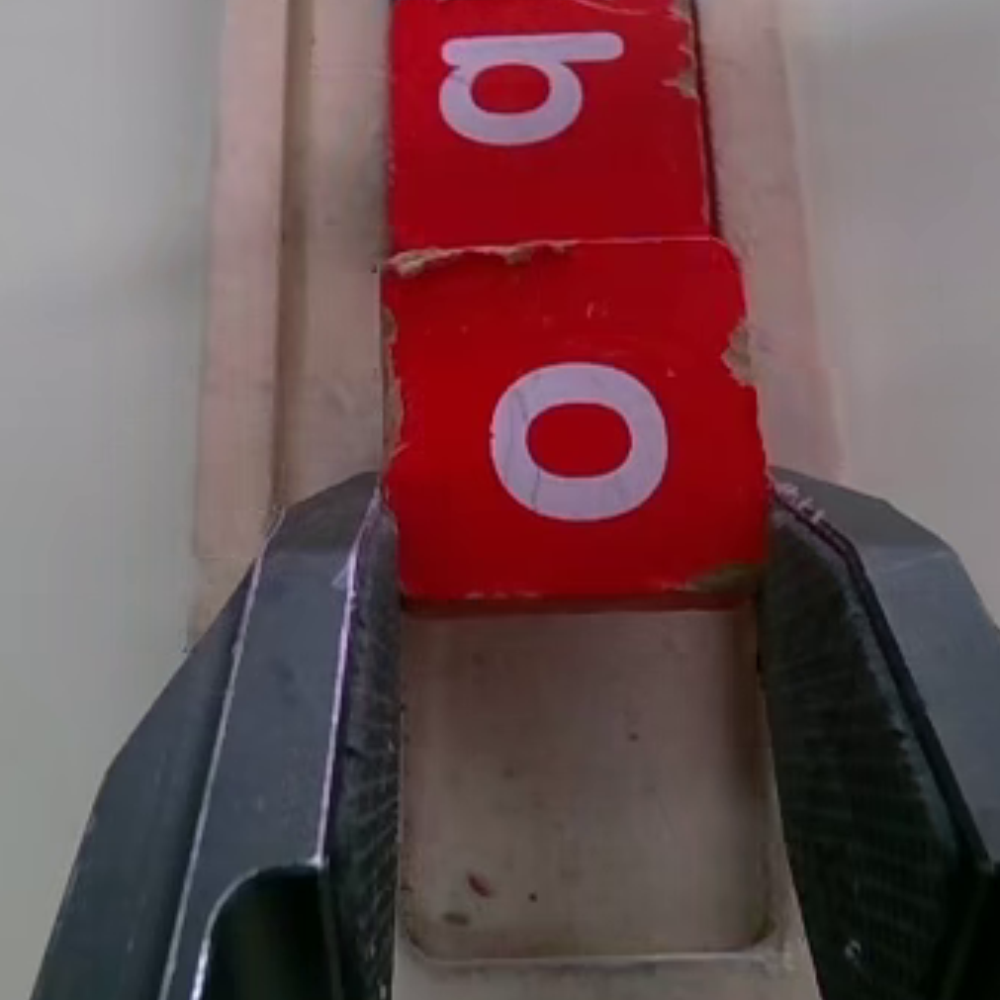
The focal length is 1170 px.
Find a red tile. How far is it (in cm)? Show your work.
Location: (547, 105)
Edge pixels: (393, 122), (701, 104)
Size in pixels = √((701 − 393)² + (122 − 104)²) = 309 px
True size ≈ 3.0 cm
Distance from the camera = focal length × true size ÷ size in pixels = 1170 × 3.0 ÷ 309 = 11.4 cm
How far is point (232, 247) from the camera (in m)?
0.12
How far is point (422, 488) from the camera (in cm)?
9.6
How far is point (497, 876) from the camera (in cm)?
10.3
